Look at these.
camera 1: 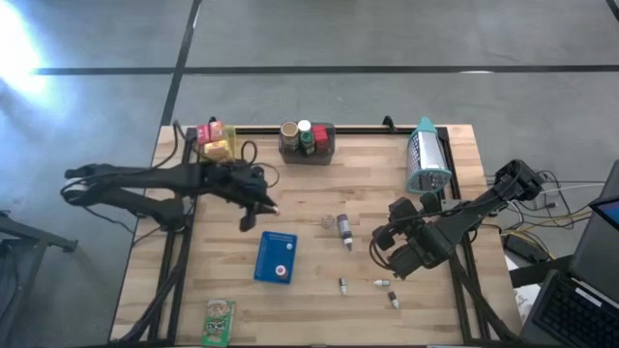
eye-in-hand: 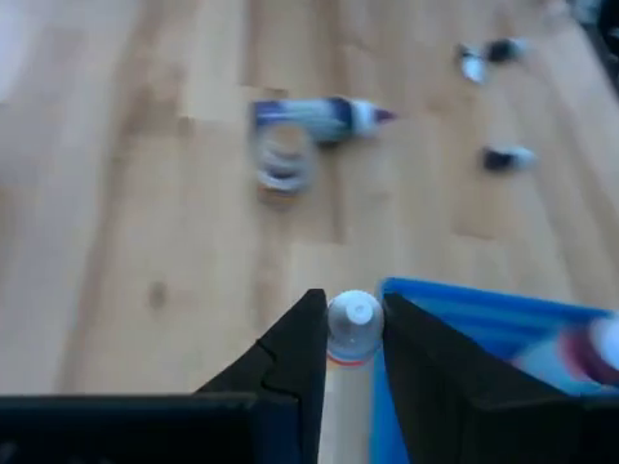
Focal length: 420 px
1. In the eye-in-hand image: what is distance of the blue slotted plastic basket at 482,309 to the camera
about 247 mm
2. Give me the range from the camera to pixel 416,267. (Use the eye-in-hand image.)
about 309 mm
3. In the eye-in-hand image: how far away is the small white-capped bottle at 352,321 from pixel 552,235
about 306 mm
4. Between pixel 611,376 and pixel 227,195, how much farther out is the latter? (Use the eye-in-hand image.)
about 113 mm
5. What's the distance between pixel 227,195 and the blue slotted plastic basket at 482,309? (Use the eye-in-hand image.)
about 193 mm
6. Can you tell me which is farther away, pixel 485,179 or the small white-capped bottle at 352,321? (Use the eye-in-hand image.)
pixel 485,179
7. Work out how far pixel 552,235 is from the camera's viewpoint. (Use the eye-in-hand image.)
about 342 mm
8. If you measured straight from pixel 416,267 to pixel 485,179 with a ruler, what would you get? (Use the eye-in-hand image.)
about 115 mm
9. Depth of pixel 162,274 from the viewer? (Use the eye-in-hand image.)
about 278 mm
